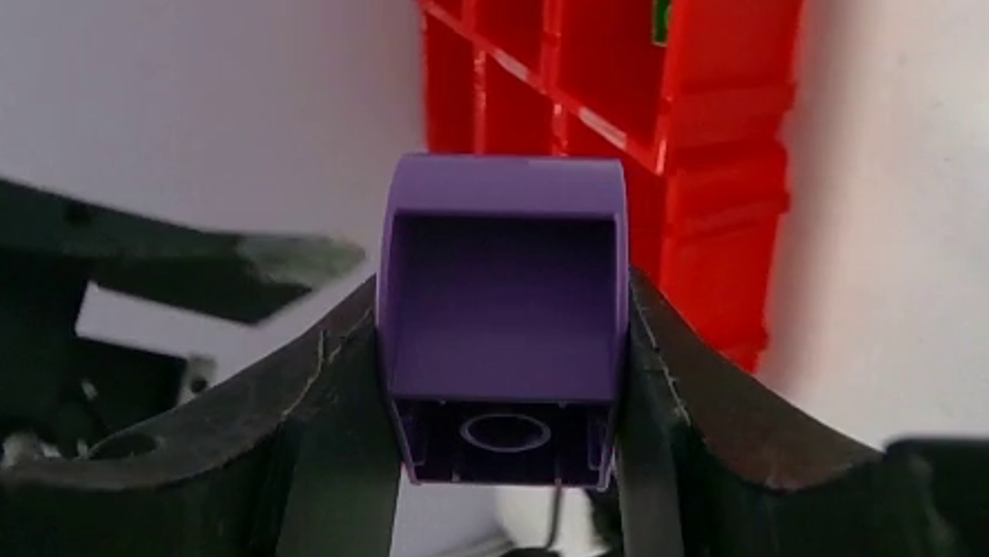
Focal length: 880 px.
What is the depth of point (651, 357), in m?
0.099
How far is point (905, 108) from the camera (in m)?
0.384
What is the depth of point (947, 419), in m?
0.392
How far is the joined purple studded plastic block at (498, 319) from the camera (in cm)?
11.7
